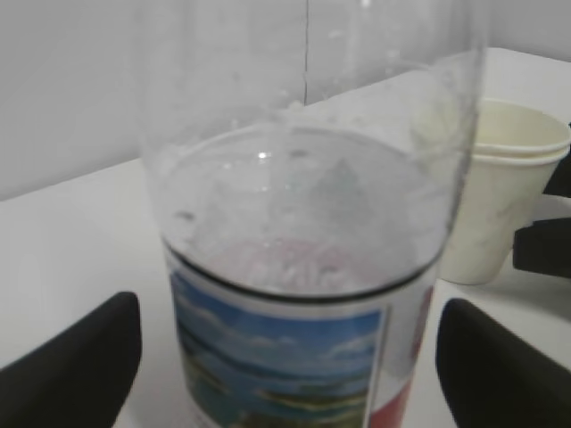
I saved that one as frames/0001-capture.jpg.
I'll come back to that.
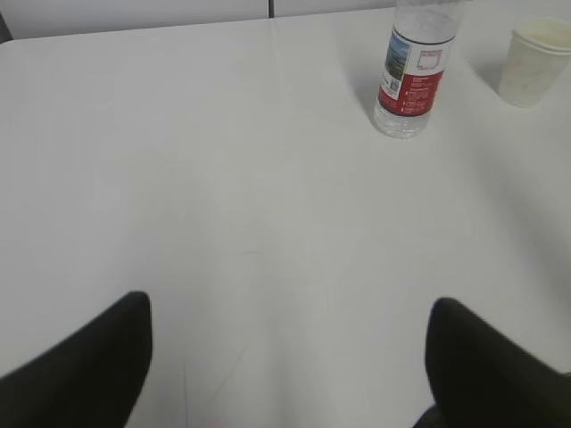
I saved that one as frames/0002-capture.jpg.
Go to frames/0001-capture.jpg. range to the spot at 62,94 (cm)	33.3
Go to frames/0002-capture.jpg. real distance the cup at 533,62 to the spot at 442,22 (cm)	17.2
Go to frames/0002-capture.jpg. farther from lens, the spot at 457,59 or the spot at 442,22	spot at 457,59
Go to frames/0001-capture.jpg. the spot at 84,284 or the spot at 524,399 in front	spot at 524,399
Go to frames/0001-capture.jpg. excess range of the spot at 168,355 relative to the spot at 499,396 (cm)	10.9
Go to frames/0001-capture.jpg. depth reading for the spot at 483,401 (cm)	9.5
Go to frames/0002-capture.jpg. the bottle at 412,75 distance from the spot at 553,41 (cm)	18.6
